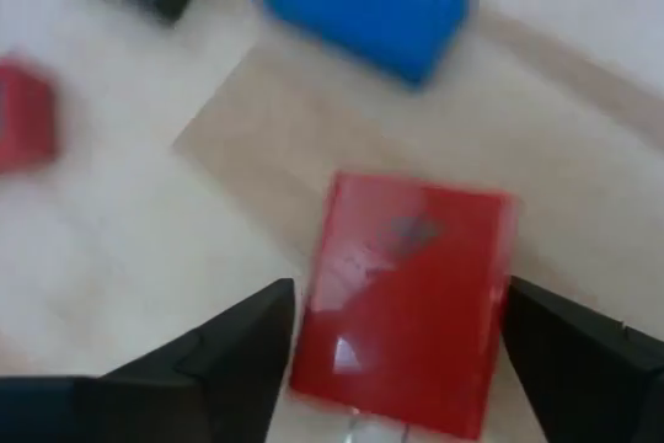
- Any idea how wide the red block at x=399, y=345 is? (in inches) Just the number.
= 1.7
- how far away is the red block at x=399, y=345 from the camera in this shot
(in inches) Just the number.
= 3.3
